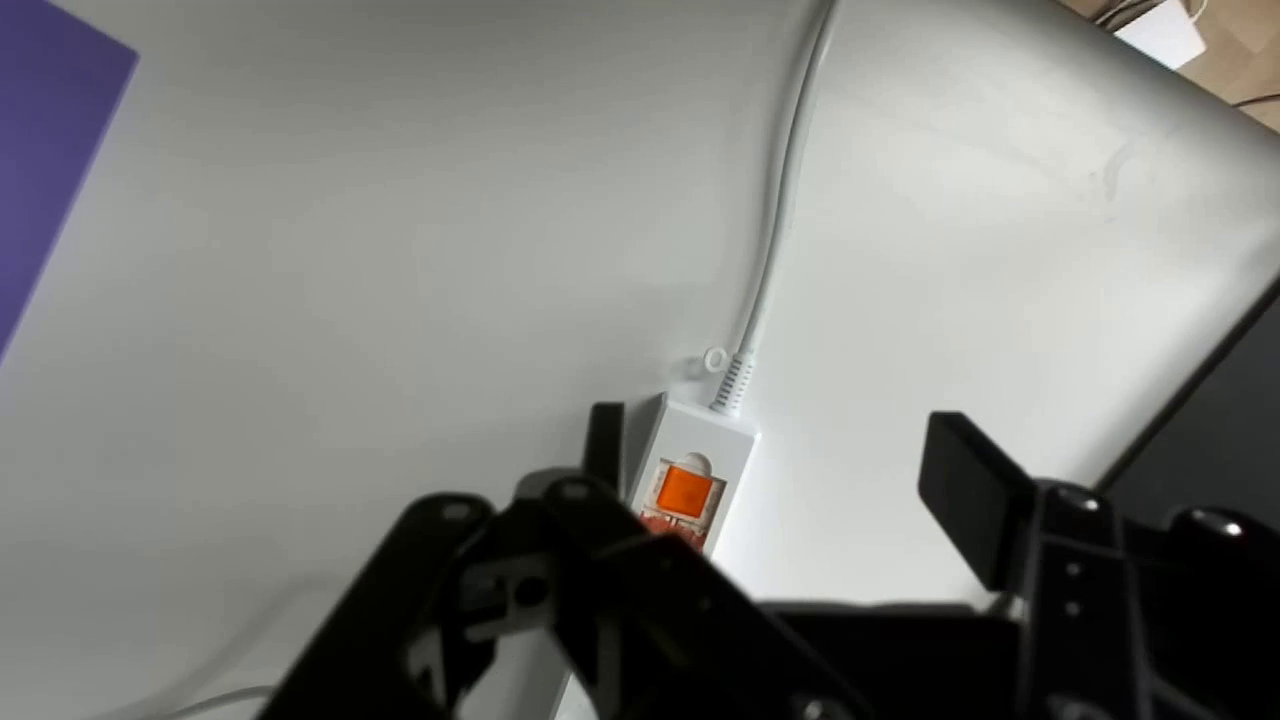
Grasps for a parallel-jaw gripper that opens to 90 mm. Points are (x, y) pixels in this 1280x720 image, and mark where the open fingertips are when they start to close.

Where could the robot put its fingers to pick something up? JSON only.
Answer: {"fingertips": [[649, 375], [778, 426]]}

